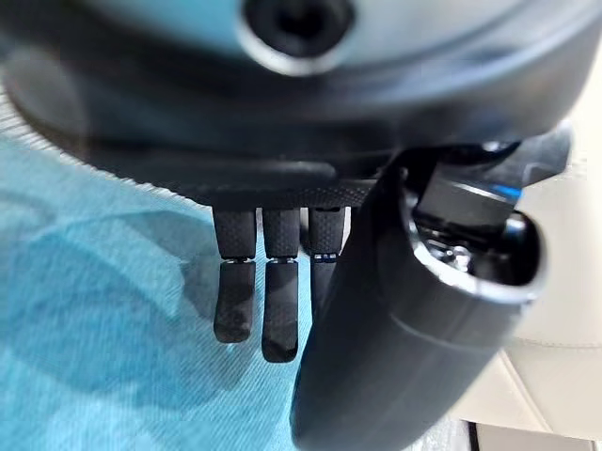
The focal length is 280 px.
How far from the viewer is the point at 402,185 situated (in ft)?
0.20

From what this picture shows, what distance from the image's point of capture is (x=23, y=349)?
10.0 cm

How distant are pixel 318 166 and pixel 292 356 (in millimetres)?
98

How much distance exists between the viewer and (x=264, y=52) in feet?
0.14

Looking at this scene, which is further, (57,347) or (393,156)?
(57,347)

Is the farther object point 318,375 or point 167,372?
point 167,372

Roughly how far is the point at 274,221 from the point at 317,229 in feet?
0.07

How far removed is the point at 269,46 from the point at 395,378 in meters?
0.07

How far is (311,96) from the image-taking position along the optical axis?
0.05 metres

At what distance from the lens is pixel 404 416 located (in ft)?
0.25

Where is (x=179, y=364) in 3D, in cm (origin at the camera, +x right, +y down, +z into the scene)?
(-6.1, 5.7, 12.8)

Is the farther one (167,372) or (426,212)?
(167,372)

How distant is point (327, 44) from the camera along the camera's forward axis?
0.04 meters

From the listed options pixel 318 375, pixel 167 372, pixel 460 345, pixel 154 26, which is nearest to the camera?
pixel 154 26

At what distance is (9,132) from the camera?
0.402 feet

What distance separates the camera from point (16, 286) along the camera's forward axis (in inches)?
4.15

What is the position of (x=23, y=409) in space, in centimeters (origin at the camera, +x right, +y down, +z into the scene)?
(-9.8, 5.8, 9.3)

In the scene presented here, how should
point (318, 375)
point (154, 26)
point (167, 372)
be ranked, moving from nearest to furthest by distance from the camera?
point (154, 26)
point (318, 375)
point (167, 372)

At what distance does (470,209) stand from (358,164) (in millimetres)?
26

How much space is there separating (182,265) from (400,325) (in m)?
0.12

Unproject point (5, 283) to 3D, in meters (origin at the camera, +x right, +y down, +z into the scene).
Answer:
(-0.115, 0.017, 0.104)

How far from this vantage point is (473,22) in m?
0.04

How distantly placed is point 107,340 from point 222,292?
0.05m
